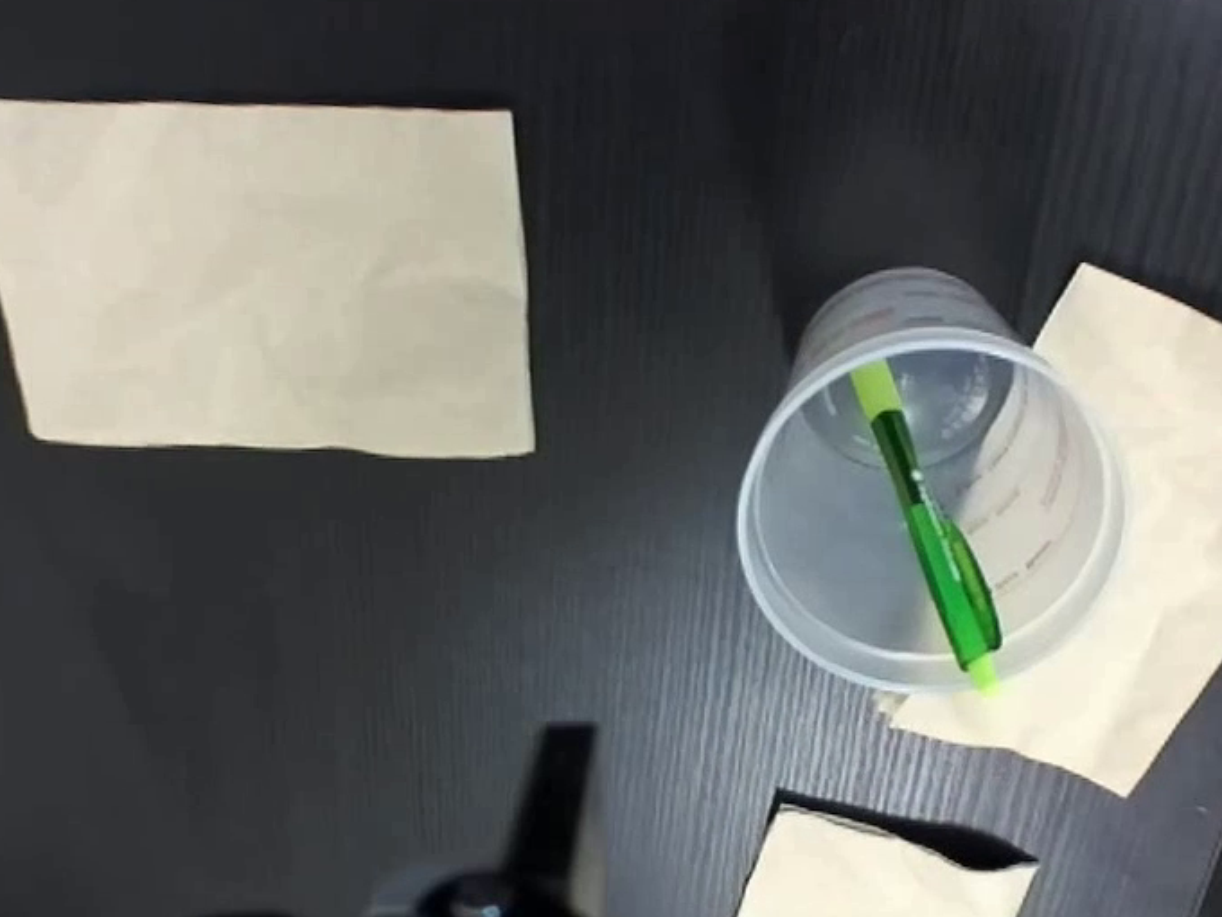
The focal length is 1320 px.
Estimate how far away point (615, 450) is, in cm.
42.5
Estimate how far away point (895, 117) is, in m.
0.371
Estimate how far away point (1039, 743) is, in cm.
46.8
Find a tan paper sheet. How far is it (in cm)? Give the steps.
Pixel: (257, 258)
Edges: (241, 444), (250, 106)
Span in the image = sqrt((250 - 241)^2 + (444 - 106)^2) = 338 px
Real span ≈ 10.5 cm
Distance from the camera = focal length * real span / span in the image = 1320 * 10.5 / 338 = 41.0 cm
